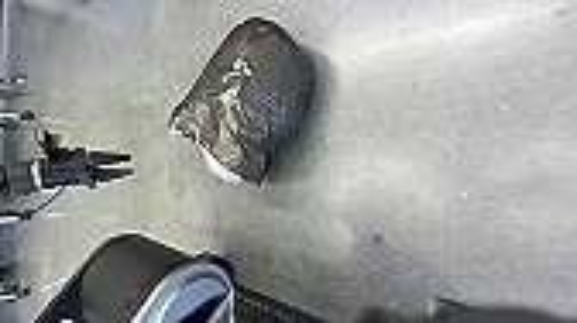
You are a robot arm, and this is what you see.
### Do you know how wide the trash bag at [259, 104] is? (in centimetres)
23.2 centimetres

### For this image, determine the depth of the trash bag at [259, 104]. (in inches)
24.0 inches

